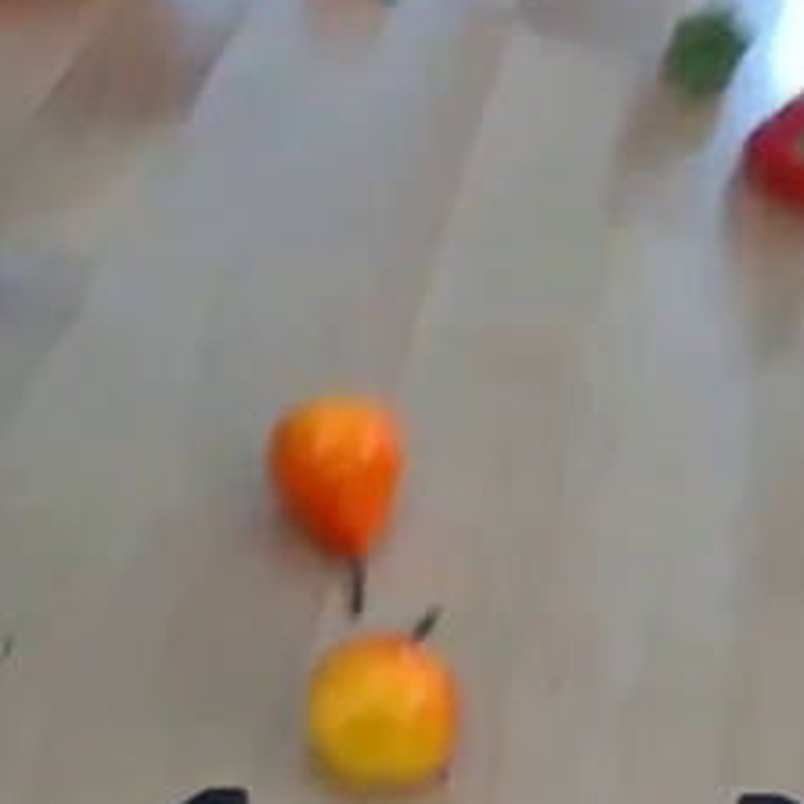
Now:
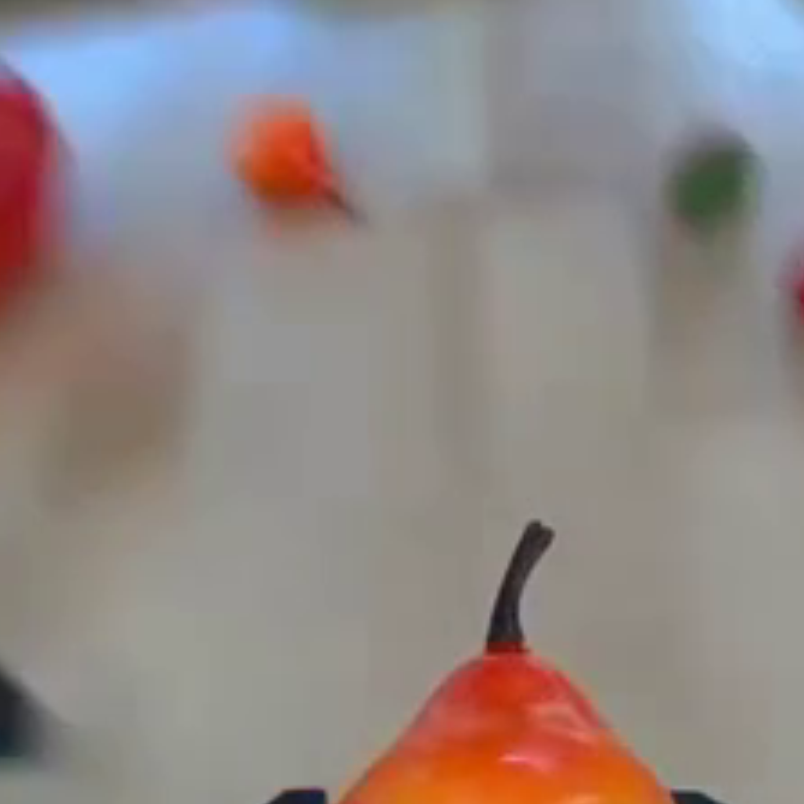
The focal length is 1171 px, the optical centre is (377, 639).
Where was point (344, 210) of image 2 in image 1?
out of view
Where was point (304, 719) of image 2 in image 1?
[228, 341]
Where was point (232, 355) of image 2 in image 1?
[253, 67]
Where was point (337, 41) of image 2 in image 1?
out of view
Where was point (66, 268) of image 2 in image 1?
out of view
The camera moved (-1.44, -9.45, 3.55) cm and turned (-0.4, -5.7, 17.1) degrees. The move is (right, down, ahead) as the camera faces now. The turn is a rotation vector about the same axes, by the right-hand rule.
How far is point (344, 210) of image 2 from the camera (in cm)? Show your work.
Same point in image 1: out of view, so can't triangulate
Depth ≈ 39.6 cm
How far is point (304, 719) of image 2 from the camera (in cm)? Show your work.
Same point in image 1: (228, 341)
Lens distortion: small
With the camera's turn undone = (228, 341) rotated by (0.4, 5.7, -17.1) degrees = (262, 375)
Disparity in y = 375 − 719 = -344 px
Pixels from centre = 375 − 639 = -264 px
Depth = (focal length × move down − pixels from centre × move ahead) ÷ disparity = (1171 × (-9.45) − (-264) × 3.55) ÷ (-344) = (-11065.95 − (-937.2)) ÷ (-344) = -10128.75 ÷ (-344) = 29.4 cm
